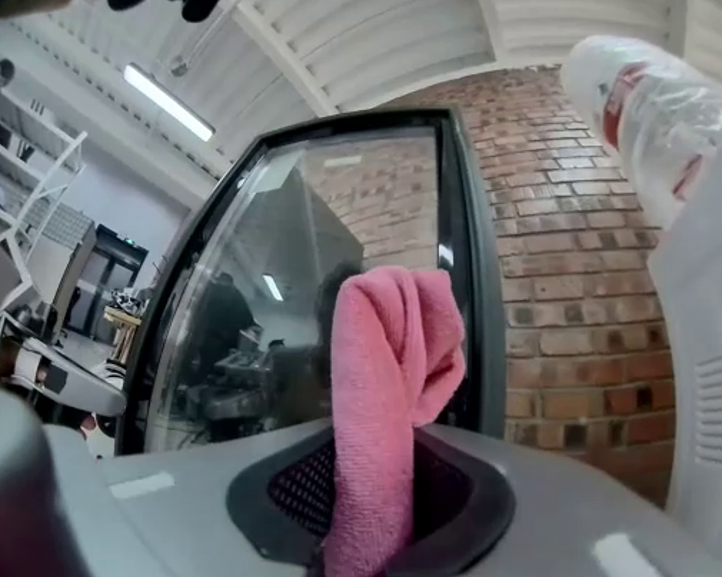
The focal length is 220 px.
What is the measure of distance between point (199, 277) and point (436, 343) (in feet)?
0.946

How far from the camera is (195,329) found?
0.708ft

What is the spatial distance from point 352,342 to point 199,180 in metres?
3.484

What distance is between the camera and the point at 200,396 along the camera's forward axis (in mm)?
187

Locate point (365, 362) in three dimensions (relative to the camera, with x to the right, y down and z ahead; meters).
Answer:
(0.001, 0.028, 0.078)

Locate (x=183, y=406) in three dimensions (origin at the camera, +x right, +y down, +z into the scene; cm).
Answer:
(-20.0, 12.4, 18.3)

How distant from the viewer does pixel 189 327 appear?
0.216 meters

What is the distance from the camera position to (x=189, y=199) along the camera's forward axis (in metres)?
2.456

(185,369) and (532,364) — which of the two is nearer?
(185,369)

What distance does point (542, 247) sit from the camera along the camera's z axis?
1.305 ft

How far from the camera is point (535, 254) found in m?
0.403

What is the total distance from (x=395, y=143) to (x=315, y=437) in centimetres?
34.1

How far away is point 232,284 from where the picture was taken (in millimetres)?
234

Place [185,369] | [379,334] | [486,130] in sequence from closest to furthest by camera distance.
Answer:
[379,334] < [185,369] < [486,130]

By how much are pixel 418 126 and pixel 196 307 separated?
386 millimetres

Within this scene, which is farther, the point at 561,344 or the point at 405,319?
the point at 561,344

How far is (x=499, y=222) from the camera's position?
0.482 m

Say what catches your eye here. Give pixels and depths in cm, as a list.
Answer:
- brick wall (559, 257): 36.7 cm
